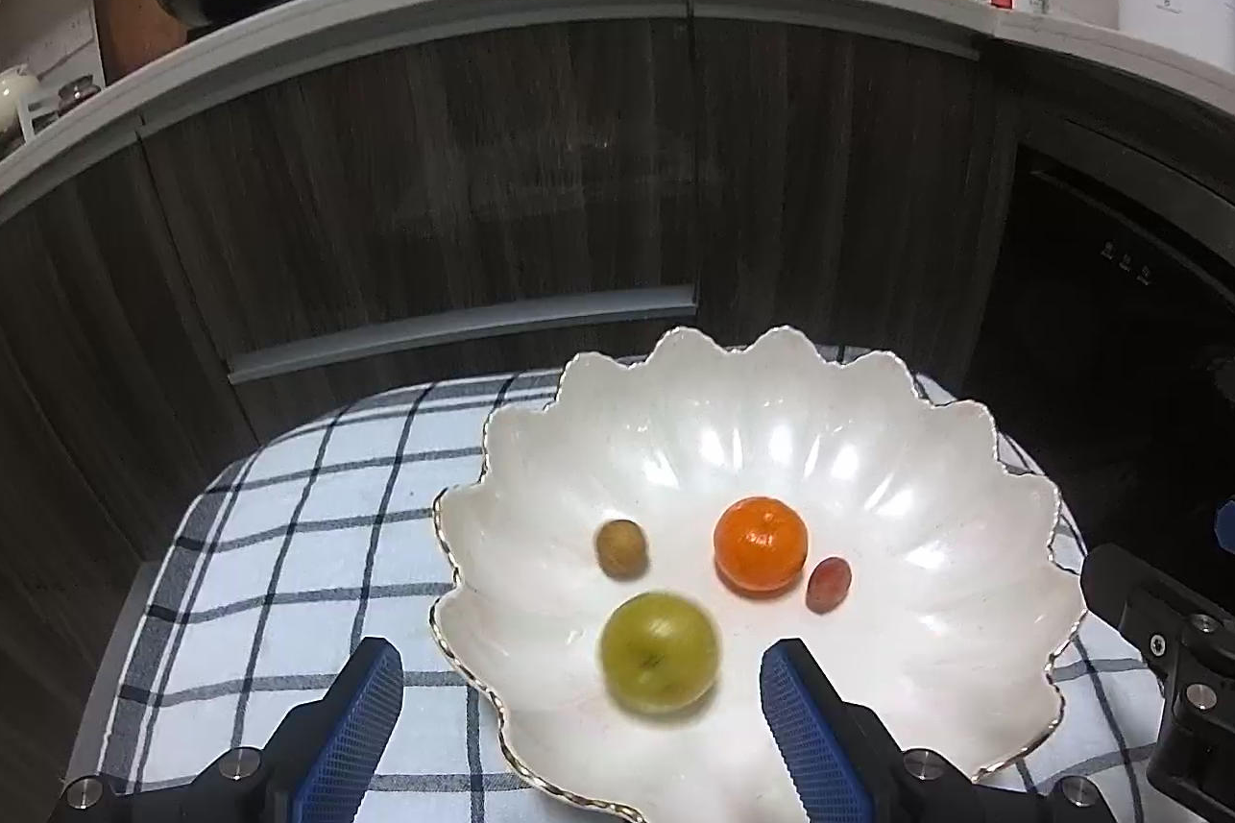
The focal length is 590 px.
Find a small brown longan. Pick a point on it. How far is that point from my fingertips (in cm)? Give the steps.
Where the fingertips would meet: at (577, 646), depth ~ 13.1 cm
Small brown longan: at (619, 549), depth ~ 28.0 cm
Forward = object depth - fingertip depth = 28.0 - 13.1 = 14.9 cm
Right of the fingertips ~ 2.0 cm
Down from the fingertips ~ -0.8 cm
Total distance = sqrt(forward**2 + right**2 + down**2) = sqrt(14.9**2 + 2.0**2 + (-0.8)**2) = 15.1 cm
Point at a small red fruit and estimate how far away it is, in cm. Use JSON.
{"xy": [829, 585], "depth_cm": 25.5}
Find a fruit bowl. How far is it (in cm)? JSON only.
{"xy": [954, 455], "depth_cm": 26.8}
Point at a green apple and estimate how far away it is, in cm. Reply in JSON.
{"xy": [658, 652], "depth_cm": 21.8}
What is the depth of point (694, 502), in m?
0.323
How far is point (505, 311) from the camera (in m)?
0.643
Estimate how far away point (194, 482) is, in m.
0.768
